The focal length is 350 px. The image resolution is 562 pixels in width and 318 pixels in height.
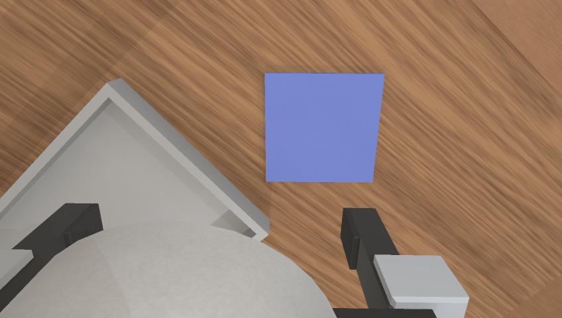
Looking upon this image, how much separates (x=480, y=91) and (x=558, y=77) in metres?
0.94

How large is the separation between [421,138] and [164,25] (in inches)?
9.29

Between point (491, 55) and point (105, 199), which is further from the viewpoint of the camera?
point (105, 199)

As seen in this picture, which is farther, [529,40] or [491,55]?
[529,40]

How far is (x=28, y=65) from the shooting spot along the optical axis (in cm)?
29.0

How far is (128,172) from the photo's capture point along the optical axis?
32.1cm

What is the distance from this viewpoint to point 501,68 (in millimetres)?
289

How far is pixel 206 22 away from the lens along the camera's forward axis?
0.28 meters

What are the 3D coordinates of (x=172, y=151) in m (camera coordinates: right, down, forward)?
(-0.089, -0.006, 0.289)

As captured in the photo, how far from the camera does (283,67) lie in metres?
0.29

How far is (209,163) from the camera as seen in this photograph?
0.32 metres

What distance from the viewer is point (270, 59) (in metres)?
0.29

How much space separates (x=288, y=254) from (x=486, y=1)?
3.020ft

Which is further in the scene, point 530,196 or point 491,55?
point 530,196

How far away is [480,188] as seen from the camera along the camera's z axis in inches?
12.94

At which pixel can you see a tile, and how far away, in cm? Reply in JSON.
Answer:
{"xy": [322, 126], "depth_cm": 30.4}

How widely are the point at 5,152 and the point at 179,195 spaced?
6.28 inches

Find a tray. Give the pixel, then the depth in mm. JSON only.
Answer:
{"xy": [125, 174], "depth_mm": 322}

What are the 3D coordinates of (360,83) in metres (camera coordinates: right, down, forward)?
(0.066, -0.062, 0.291)
